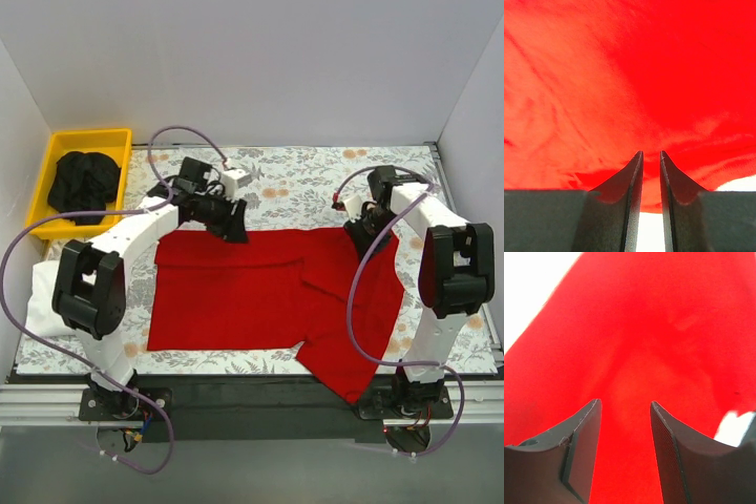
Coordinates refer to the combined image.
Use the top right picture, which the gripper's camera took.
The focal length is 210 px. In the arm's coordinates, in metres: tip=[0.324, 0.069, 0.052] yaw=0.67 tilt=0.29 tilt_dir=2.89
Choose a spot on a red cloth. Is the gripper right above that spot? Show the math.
Red cloth: pixel (652, 78)
Going straight down, the gripper lands at: (658, 126)
Error right in the image ≈ -0.005 m
Error up in the image ≈ 0.042 m
Image right, in the arm's axes = (cos(yaw), sin(yaw)) = (cos(0.67), sin(0.67)) = (0.784, 0.621)
Image up, in the arm's axes = (-sin(yaw), cos(yaw)) = (-0.621, 0.784)
Move = error right · image right + error up · image up = -0.005 · (0.784, 0.621) + 0.042 · (-0.621, 0.784) = (-0.030, 0.030) m
Goal = tip + move = (0.324, 0.069) + (-0.030, 0.030) = (0.294, 0.099) m
Distance to move = √((-0.030)² + 0.030²) = 0.042 m
Lined up (within 0.02 m)? 0.042 ≥ 0.02, so no
